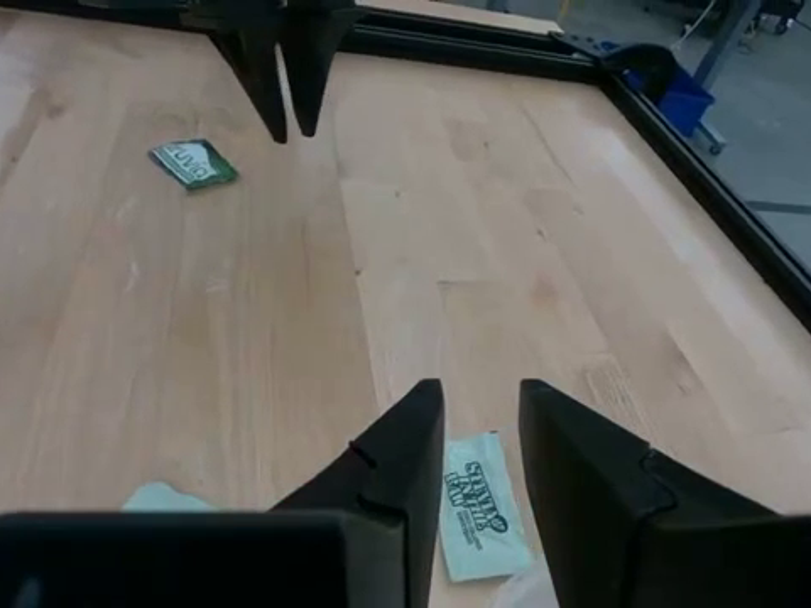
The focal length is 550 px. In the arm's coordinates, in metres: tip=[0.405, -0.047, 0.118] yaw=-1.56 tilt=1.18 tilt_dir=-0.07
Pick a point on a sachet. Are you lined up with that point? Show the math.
Sachet: pixel (482, 505)
Where the gripper would land if lowered straight down: below the picture
Error right in the picture ≈ 0.037 m
Error up in the picture ≈ 0.044 m
Picture right, in the arm's axes = (cos(yaw), sin(yaw)) = (cos(-1.56), sin(-1.56)) = (0.011, -1.000)
Picture up, in the arm's axes = (-sin(yaw), cos(yaw)) = (1.000, 0.011)
Move = error right · picture right + error up · picture up = 0.037 · (0.011, -1.000) + 0.044 · (1.000, 0.011) = (0.044, -0.037) m
New position = tip + move = (0.405, -0.047) + (0.044, -0.037) = (0.449, -0.084) m
Length of the move = √(0.044² + (-0.037)²) = 0.057 m
Lined up (within 0.02 m)? 0.057 ≥ 0.02, so no
